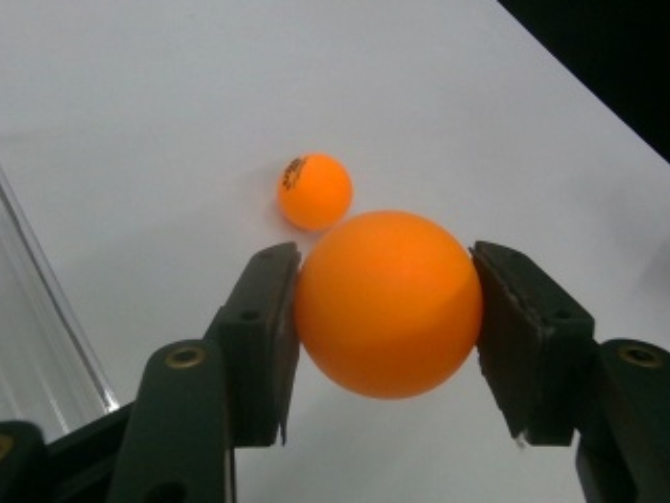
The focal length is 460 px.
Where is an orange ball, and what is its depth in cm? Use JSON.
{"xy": [388, 296], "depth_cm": 7.9}
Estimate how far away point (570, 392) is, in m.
0.071
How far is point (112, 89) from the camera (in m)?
0.252
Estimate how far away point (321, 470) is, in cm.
18.9
